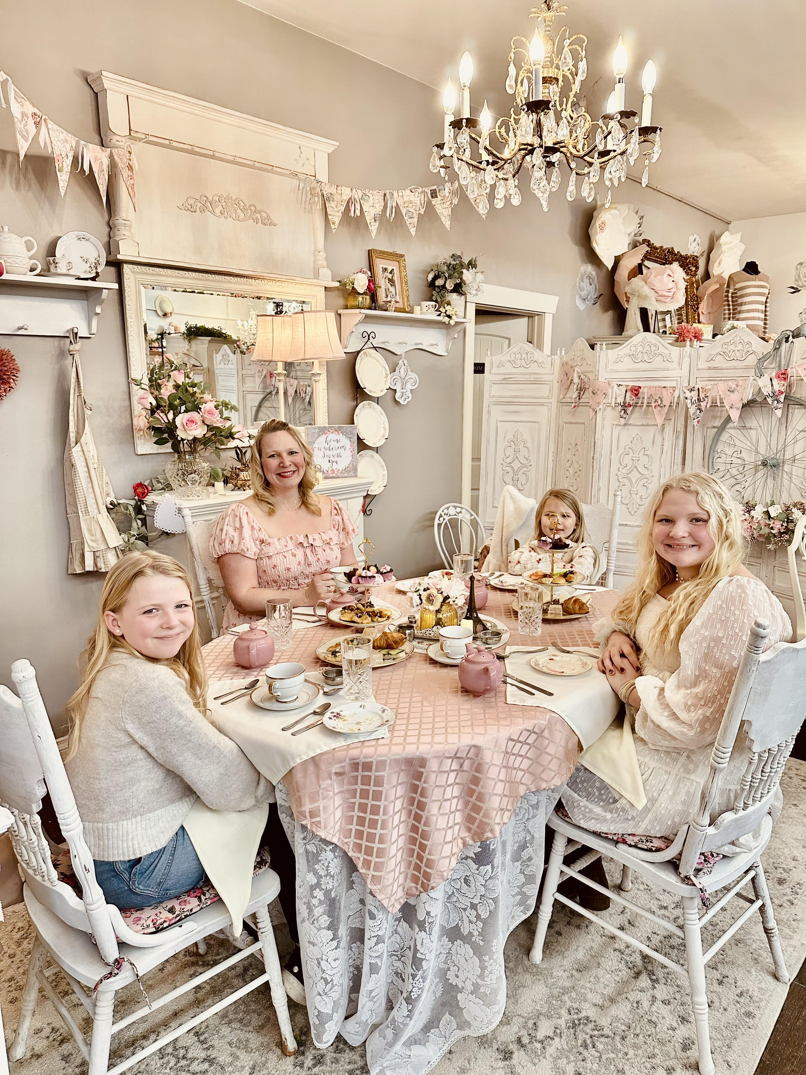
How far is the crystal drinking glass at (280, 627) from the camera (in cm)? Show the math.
Opposite edges: (278, 597), (280, 650)
Actual size across the line of sight: about 14.5 cm
Apparent size = sqrt((280 - 278)^2 + (650 - 597)^2) = 53 px
Focal length: about 700 px
Distance from the camera = focal length * actual size / apparent size = 700 * 14.5 / 53 = 191.5 cm
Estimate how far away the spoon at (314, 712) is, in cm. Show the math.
Opposite edges: (284, 731), (331, 703)
Actual size across the line of sight: about 11.9 cm
Apparent size = sqrt((331 - 284)^2 + (731 - 703)^2) = 55 px
Distance from the camera = focal length * actual size / apparent size = 700 * 11.9 / 55 = 151.5 cm
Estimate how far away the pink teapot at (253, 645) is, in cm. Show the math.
Opposite edges: (253, 623), (253, 668)
Actual size across the line of sight: about 11.5 cm
Apparent size = 668 - 623 = 45 px
Distance from the camera = focal length * actual size / apparent size = 700 * 11.5 / 45 = 178.9 cm
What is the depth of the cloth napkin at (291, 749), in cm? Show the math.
Opposite edges: (208, 707), (388, 734)
Actual size across the line of sight: about 38.0 cm
Apparent size = sqrt((388 - 208)^2 + (734 - 707)^2) = 182 px
Distance from the camera = focal length * actual size / apparent size = 700 * 38.0 / 182 = 146.2 cm
